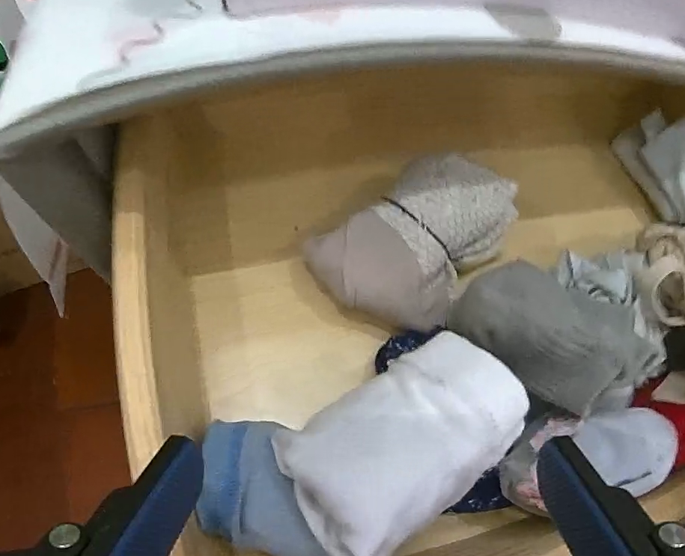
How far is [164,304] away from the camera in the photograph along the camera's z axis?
20.0 cm

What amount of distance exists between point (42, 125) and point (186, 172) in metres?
0.153

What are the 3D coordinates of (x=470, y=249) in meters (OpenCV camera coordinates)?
(0.069, -0.016, 0.242)

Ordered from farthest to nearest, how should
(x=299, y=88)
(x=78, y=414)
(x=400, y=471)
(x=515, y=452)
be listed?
(x=78, y=414), (x=299, y=88), (x=515, y=452), (x=400, y=471)

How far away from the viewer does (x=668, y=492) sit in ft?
0.490

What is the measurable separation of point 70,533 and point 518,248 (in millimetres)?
271

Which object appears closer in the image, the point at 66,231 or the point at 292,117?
the point at 66,231

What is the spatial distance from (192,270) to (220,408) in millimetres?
81

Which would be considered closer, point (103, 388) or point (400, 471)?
point (400, 471)

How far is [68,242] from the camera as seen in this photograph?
0.201 metres

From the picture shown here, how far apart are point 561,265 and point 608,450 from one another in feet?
0.389

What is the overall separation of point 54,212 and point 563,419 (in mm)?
246

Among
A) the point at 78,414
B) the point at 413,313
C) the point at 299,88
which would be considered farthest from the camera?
the point at 78,414

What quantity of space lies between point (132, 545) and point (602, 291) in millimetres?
233

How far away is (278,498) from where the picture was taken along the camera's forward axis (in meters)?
0.170

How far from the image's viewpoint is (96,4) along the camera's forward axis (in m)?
0.150

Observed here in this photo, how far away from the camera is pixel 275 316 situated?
0.251m

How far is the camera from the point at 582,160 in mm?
304

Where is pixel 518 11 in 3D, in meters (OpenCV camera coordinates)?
(0.069, -0.109, 0.153)

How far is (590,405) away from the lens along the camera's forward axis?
172mm

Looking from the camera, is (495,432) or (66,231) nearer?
(495,432)

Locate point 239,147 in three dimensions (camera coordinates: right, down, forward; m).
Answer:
(-0.069, -0.087, 0.292)

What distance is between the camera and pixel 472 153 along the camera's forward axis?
0.299 metres
